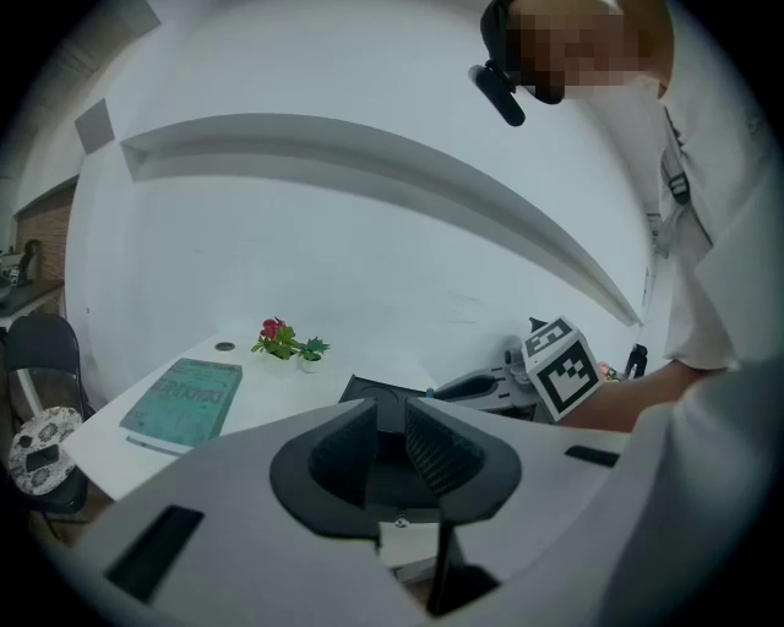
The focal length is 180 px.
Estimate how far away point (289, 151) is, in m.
0.46
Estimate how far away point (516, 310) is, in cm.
79.6
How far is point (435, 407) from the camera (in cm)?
9.4
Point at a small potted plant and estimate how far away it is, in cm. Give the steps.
Location: (311, 352)
Endpoints: (301, 368), (318, 338)
Apparent size = sqrt((318 - 301)^2 + (368 - 338)^2) = 34 px
Actual size: about 10.0 cm
Depth = focal length * actual size / apparent size = 180 * 10.0 / 34 = 52.9 cm
